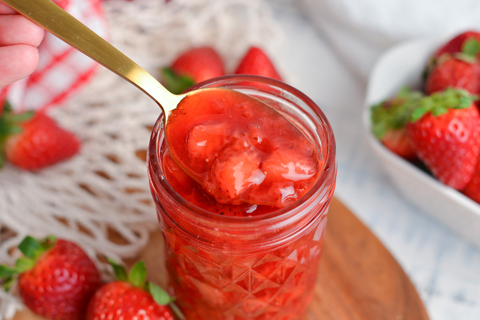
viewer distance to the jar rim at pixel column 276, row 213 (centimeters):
22.0
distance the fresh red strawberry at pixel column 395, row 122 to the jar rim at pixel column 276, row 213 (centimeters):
14.3
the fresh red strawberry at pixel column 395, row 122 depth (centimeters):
34.0
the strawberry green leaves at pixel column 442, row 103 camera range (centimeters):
31.7
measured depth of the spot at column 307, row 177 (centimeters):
22.8
